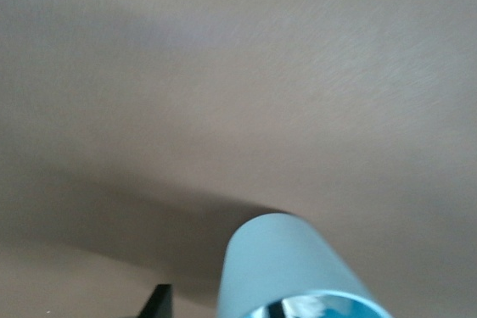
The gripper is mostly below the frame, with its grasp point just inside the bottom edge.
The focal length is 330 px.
Operator: Can you confirm the paler grey-blue cup at pixel [279, 259] lies to the right of the end effector? Return JSON.
Robot: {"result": true}
Operator: Say the depth of the paler grey-blue cup at pixel [279, 259]. Use centimetres. Return JSON.
Robot: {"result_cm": 13.5}
Operator: Measure how far the paler grey-blue cup at pixel [279, 259] sits above or below the gripper's centerline in the wrist view. Use centimetres. Return JSON. Positive means up.
Robot: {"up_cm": 3.7}
